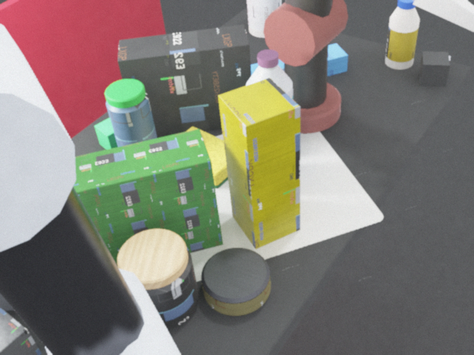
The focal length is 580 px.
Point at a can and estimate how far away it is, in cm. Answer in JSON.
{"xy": [236, 281], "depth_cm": 69.8}
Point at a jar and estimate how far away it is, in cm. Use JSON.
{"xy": [163, 273], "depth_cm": 63.9}
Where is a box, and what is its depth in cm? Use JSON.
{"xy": [187, 74], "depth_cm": 89.5}
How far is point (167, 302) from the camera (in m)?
0.656
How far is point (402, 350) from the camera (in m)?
1.574
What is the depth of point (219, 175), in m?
0.856
